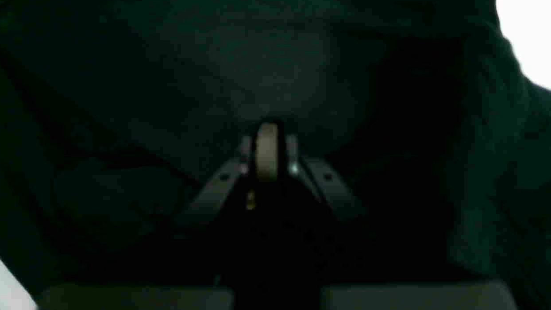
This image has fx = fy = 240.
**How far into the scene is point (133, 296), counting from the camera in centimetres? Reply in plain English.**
The camera's distance to point (133, 296) comes out to 3.4 cm.

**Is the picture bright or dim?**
Mostly very dark and dim.

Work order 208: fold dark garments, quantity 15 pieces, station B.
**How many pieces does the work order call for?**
The work order calls for 15 pieces.

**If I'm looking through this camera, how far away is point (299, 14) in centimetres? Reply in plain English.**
The camera's distance to point (299, 14) comes out to 11.3 cm.

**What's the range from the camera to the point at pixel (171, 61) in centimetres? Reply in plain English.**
The point at pixel (171, 61) lies at roughly 12.1 cm from the camera.

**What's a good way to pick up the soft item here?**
Pinch a fold and lift gently.

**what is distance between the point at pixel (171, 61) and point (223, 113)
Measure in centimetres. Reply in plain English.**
The segment joining the point at pixel (171, 61) and point (223, 113) has a length of 3.6 cm.

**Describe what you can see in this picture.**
A close view of dark greenish-black cloth with folds, a shadowy gripper-like shape in front of it, and bits of a white surface at the corners.

